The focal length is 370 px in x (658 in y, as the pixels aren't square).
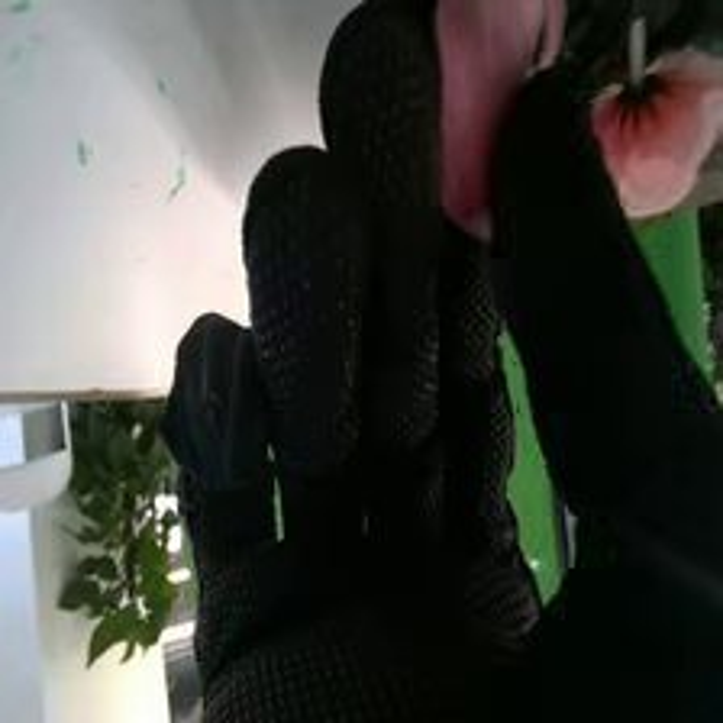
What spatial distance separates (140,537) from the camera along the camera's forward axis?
240.3cm

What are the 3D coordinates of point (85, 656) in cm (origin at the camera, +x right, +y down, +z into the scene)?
(-175.4, 105.3, 226.8)

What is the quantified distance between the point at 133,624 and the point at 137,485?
1.643ft

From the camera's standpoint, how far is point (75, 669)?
7.281 feet

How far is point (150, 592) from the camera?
240.6 centimetres

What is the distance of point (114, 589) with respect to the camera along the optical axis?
2320mm

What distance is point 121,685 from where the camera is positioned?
2.419m

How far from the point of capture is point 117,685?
2.399 meters

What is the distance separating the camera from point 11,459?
6.982 ft

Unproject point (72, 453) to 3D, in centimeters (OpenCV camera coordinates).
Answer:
(-184.2, 33.6, 227.5)

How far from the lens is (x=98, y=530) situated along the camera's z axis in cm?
231.1

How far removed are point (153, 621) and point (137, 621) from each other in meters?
0.094
